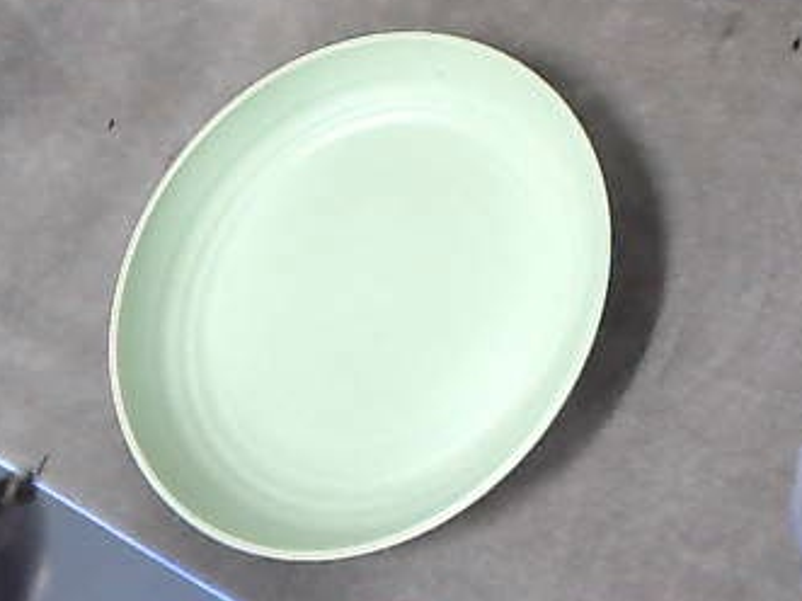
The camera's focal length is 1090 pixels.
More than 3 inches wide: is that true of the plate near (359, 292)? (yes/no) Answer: yes
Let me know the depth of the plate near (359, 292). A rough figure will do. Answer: ~0.41 metres
